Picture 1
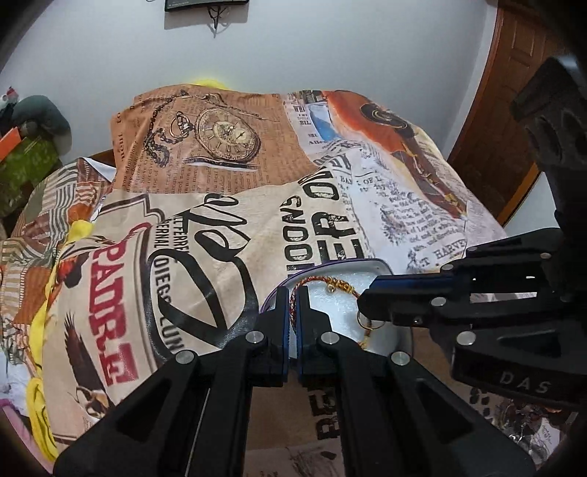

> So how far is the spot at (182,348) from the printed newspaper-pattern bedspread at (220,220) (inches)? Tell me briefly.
Looks like 5.4 in.
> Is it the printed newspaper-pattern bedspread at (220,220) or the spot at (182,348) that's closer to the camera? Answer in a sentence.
The spot at (182,348) is the nearer one.
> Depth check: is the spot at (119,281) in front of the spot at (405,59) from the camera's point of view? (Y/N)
Y.
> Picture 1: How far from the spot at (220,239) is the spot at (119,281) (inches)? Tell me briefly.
Roughly 3.8 in.
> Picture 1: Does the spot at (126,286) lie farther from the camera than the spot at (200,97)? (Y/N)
N.
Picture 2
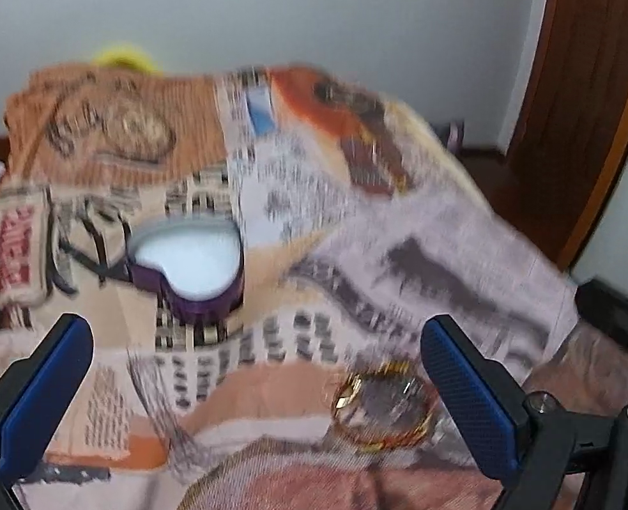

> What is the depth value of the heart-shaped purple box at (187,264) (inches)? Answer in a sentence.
The camera is 11.9 in from the heart-shaped purple box at (187,264).
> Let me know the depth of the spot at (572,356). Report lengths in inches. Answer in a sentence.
Its depth is about 10.7 in.
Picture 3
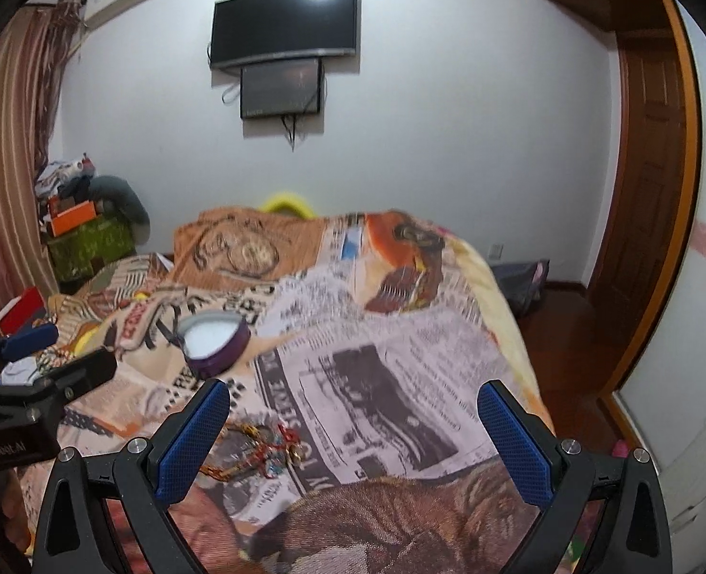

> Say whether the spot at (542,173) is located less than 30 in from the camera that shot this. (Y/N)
N.
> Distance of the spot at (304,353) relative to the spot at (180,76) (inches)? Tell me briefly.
Close to 67.0 in.
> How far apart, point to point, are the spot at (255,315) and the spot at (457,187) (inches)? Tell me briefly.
Around 54.2 in, point to point.
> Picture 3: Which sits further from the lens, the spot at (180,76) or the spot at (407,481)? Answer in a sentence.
The spot at (180,76), it's more distant.
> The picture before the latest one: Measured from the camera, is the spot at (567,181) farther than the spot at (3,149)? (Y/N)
Y.
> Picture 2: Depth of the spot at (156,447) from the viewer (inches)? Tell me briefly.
Roughly 7.9 in from the viewpoint.
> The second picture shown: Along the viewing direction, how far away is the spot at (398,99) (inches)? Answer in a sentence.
It's 68.0 in away.
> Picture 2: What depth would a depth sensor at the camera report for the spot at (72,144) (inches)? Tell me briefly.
18.9 in.
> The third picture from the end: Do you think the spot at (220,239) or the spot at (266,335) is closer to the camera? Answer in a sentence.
That would be the spot at (266,335).
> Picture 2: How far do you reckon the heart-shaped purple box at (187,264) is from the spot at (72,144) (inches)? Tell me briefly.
Somewhere around 13.8 in.
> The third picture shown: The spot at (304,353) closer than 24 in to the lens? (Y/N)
Y.
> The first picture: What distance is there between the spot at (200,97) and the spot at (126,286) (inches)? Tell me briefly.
15.5 in or so.
